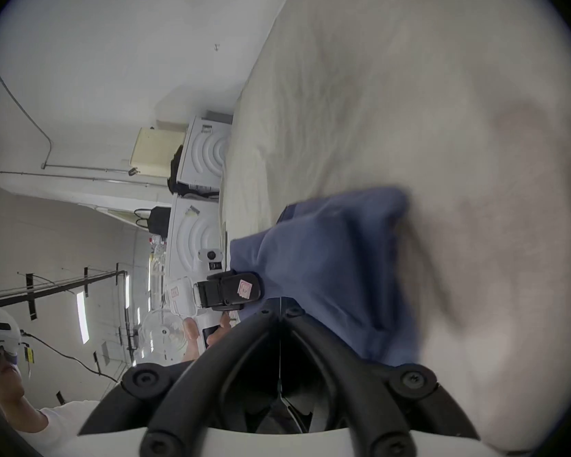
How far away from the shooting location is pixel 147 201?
1787mm

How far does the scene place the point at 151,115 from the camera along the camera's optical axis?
4.176 feet

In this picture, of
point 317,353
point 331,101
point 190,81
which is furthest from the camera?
point 190,81

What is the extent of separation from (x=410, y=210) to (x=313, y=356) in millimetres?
93

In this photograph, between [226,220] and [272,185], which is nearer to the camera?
[272,185]

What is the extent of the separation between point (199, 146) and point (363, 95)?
1.392 metres

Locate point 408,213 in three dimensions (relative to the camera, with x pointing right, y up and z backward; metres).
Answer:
(0.073, 0.008, -0.100)

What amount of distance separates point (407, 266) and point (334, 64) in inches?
8.33

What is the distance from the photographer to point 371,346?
10.7 cm

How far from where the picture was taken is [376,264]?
0.376 feet

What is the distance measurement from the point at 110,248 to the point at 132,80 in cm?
728.2

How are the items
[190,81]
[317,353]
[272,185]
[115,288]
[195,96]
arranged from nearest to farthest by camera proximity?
1. [317,353]
2. [272,185]
3. [190,81]
4. [195,96]
5. [115,288]

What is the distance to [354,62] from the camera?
5.18 inches

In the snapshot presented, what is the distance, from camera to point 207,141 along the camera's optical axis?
1262 mm

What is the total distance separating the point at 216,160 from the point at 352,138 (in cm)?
132.1

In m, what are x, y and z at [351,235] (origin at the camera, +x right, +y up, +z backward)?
(0.043, -0.005, -0.123)

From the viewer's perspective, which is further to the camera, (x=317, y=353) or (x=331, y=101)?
(x=331, y=101)

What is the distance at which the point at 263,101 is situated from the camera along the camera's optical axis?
429mm

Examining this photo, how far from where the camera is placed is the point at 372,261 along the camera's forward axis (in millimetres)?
117

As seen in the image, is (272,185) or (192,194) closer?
(272,185)

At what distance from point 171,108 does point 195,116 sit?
284 mm

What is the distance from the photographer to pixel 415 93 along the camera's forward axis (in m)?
0.086

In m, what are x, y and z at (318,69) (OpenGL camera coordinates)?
(0.044, 0.201, -0.190)
